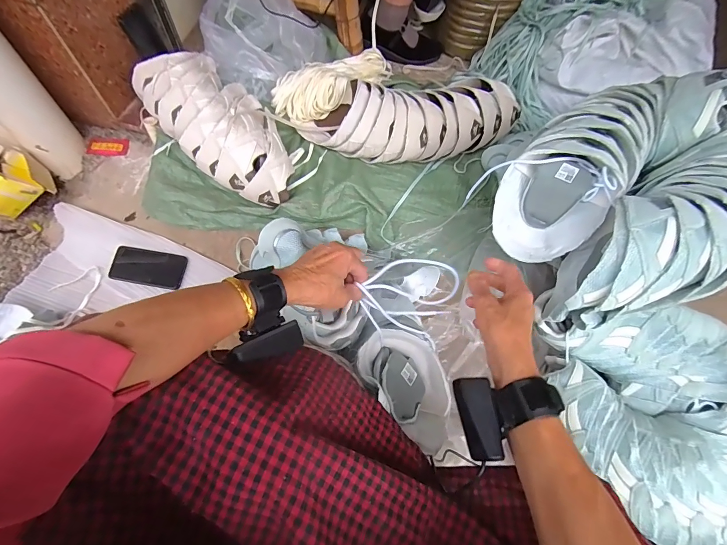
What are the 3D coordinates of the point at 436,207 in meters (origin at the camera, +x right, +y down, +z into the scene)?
(0.162, -0.143, 0.768)

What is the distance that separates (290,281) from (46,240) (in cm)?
77.1

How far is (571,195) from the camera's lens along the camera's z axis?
1.792 feet

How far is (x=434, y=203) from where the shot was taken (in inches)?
30.32

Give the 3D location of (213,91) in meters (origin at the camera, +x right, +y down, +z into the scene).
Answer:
(-0.305, -0.369, 0.709)

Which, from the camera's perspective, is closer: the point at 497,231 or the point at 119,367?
the point at 119,367

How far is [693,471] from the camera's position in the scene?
1.599 feet

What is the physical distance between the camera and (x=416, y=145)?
743mm

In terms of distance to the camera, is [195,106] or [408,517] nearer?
[408,517]

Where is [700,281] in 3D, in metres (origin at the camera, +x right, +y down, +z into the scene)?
(0.445, 0.011, 0.460)

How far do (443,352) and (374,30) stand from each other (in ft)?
2.619

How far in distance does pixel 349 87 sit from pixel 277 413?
0.707 m

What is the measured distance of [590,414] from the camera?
526mm

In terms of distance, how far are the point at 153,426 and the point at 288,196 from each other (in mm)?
546

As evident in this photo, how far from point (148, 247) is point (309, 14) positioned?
0.673m

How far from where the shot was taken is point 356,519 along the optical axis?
285mm

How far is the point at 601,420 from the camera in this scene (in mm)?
521

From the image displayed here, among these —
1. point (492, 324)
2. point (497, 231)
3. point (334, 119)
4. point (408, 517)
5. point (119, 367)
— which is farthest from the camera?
point (334, 119)

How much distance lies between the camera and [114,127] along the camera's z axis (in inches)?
33.01

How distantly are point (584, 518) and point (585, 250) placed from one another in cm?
43.7

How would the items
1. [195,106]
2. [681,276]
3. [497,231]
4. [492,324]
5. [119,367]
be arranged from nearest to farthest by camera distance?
[119,367], [492,324], [681,276], [497,231], [195,106]

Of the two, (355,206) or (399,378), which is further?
(355,206)

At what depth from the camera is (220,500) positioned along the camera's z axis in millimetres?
260
